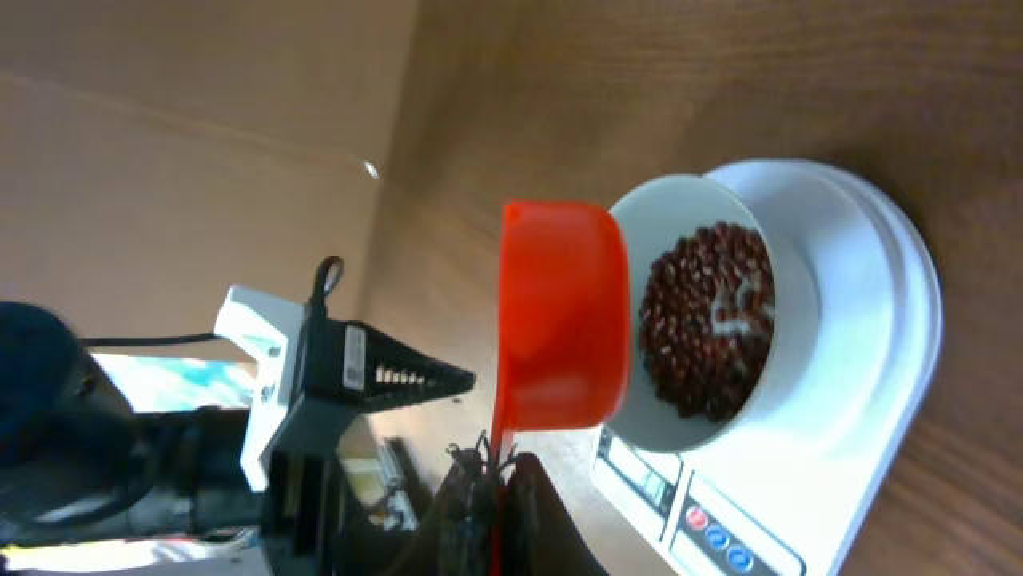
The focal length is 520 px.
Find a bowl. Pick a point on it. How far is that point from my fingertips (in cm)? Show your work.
Where the fingertips would meet: at (505, 477), depth ≈ 9.5 cm
Bowl: at (680, 202), depth ≈ 24.2 cm
Ahead = object depth - fingertip depth = 24.2 - 9.5 = 14.7 cm
Right of the fingertips ≈ 8.1 cm
Down from the fingertips ≈ -7.4 cm
Distance = √(ahead² + right² + down²) = √(14.7² + 8.1² + (-7.4)²) = 18.3 cm
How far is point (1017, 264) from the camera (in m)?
0.19
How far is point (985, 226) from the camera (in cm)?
19.8
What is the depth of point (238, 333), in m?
0.21
